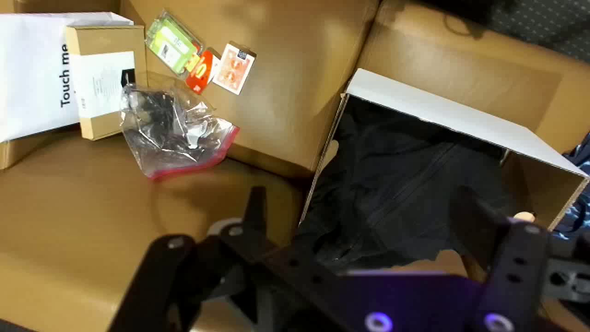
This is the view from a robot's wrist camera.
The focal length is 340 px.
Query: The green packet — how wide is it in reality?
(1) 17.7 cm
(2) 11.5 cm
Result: (2)
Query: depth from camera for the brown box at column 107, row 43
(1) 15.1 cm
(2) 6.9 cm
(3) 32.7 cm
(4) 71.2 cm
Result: (4)
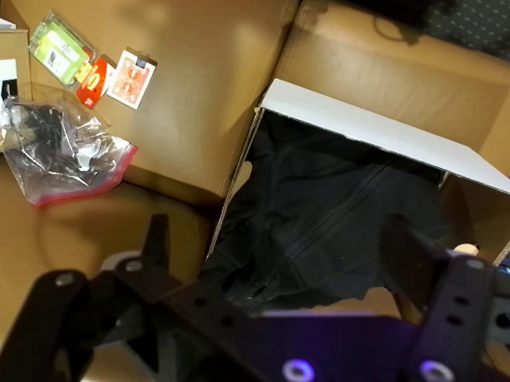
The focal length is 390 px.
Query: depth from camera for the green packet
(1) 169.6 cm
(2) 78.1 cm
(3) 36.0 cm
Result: (2)
